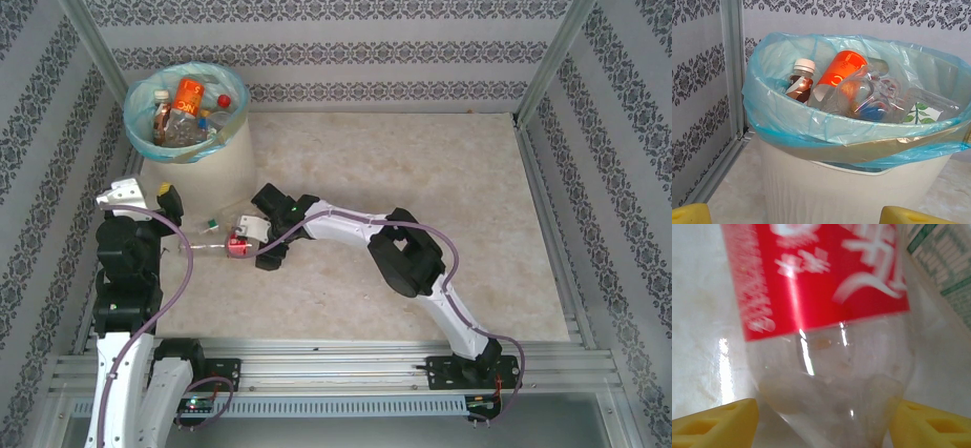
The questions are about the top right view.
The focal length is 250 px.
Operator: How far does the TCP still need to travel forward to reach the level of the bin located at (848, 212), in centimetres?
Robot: 12.6
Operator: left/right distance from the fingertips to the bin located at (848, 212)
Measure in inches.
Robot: right: 2.2
